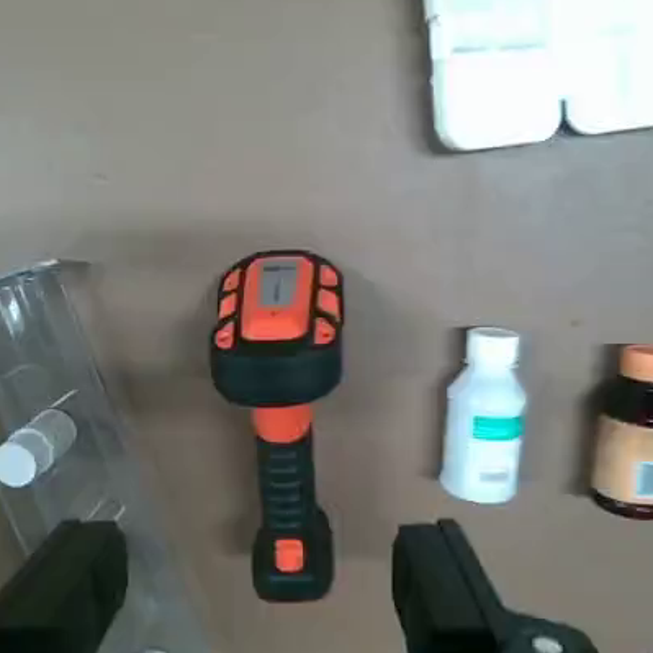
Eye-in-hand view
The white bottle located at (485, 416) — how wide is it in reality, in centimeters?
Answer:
4.4 cm
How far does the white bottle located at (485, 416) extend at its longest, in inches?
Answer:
4.1 in
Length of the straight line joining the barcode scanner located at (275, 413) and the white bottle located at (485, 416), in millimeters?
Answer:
125 mm
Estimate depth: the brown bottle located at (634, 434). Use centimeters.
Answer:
36.5 cm
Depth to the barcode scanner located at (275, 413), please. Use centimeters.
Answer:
32.7 cm
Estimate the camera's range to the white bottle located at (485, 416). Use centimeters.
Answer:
36.5 cm
